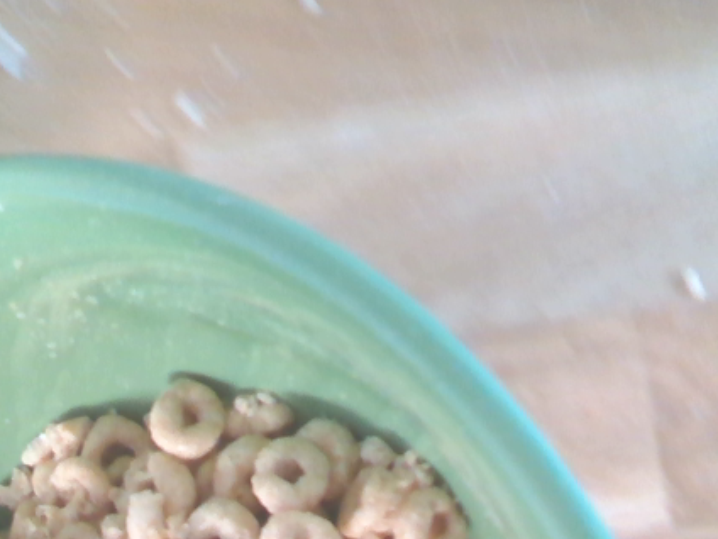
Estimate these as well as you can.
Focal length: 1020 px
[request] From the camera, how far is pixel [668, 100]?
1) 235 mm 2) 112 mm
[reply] 1) 235 mm
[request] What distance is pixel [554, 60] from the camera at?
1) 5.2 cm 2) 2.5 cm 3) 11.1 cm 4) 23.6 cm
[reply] 4) 23.6 cm
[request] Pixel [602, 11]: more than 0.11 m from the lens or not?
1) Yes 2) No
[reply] 1) Yes
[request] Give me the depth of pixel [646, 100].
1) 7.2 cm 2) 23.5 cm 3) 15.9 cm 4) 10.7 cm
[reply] 2) 23.5 cm
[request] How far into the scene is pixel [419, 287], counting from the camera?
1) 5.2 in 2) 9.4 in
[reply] 2) 9.4 in
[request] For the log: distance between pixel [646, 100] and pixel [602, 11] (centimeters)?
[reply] 2.3 cm
